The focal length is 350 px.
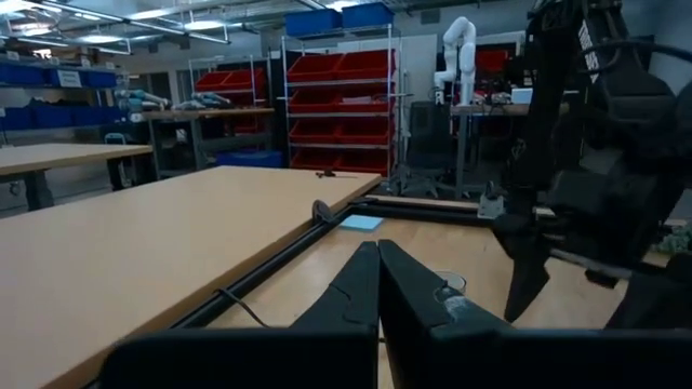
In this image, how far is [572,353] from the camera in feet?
0.118

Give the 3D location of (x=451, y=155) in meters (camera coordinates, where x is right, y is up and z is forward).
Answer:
(1.010, 0.421, 3.450)

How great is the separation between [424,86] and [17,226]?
4.168 metres

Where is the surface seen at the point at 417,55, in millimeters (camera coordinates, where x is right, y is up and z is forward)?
(859, 1770, 4344)

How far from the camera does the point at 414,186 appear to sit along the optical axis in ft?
12.380

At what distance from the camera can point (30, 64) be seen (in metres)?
3.871

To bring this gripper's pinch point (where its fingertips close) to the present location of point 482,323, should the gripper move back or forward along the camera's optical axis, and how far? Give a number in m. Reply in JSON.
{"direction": "back", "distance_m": 0.049}

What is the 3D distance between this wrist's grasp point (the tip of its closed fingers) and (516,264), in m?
0.280

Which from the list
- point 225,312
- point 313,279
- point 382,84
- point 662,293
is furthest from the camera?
point 382,84

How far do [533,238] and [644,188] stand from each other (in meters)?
0.096

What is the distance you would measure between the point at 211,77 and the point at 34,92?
6.449 feet

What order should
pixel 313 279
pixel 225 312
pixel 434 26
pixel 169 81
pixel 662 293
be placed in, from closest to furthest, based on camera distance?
pixel 662 293 < pixel 225 312 < pixel 313 279 < pixel 434 26 < pixel 169 81

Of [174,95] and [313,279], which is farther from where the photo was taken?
[174,95]

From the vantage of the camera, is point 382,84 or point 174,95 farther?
point 174,95

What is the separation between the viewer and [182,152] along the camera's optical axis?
371.2 centimetres

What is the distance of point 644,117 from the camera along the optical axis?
0.322 metres

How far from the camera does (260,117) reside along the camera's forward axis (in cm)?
405.4

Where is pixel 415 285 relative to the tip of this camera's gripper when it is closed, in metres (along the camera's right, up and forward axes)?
(0.004, 0.000, -0.034)

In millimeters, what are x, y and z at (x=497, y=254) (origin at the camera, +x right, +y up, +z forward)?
(251, -96, 589)

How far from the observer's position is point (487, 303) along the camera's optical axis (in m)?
0.449

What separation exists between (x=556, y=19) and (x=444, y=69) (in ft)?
8.954

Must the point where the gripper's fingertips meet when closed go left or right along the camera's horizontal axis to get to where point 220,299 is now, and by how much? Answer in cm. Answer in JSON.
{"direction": "left", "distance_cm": 17.5}

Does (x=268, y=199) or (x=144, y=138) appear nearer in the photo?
(x=268, y=199)

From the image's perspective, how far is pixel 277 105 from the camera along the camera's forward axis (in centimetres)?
403.4

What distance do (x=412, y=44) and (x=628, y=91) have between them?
4487 mm

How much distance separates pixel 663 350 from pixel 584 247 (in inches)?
12.75

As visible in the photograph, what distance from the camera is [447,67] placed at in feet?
9.070
